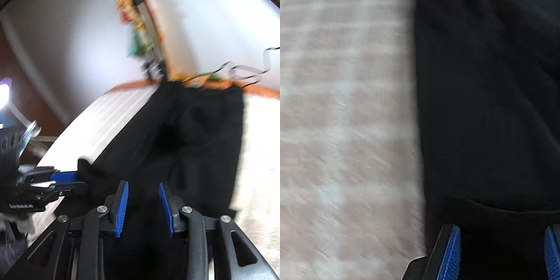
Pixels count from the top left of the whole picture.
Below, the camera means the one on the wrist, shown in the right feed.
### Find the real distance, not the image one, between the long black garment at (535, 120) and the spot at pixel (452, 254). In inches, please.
Approximately 4.2 in

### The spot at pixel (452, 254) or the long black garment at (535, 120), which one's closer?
The spot at pixel (452, 254)

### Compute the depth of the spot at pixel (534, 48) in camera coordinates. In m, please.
Approximately 0.212 m

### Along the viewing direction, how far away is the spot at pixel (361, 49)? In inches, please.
Approximately 8.5 in

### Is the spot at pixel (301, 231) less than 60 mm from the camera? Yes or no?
No

